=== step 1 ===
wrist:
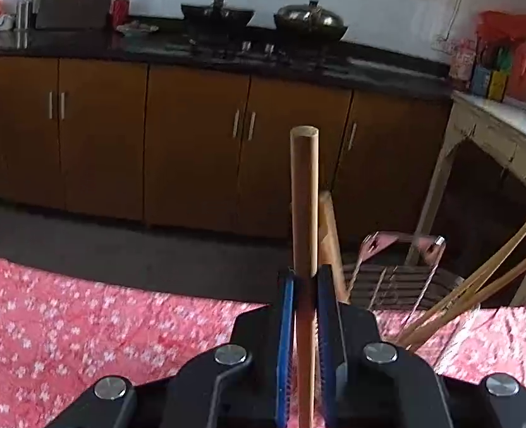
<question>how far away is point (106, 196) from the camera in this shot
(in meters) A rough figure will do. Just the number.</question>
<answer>1.6</answer>
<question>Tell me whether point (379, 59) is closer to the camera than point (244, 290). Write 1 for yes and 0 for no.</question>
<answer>0</answer>
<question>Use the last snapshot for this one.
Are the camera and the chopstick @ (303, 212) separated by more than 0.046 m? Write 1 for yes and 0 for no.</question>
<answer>1</answer>
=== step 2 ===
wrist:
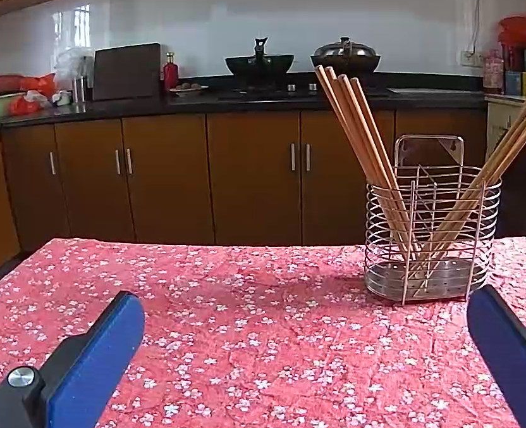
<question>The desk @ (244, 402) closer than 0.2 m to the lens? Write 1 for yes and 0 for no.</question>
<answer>0</answer>
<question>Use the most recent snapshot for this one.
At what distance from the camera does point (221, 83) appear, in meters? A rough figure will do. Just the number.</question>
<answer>2.0</answer>
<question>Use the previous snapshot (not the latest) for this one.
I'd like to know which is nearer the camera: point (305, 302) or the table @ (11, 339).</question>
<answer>point (305, 302)</answer>
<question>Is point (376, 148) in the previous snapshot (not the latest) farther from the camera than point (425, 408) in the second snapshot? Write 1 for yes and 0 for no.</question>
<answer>1</answer>
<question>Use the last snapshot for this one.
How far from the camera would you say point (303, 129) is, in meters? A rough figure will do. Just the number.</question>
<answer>1.5</answer>
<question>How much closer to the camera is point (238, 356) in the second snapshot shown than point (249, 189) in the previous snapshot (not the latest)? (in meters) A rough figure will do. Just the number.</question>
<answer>1.2</answer>
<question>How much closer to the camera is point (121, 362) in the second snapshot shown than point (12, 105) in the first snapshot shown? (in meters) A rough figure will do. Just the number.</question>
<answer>1.2</answer>
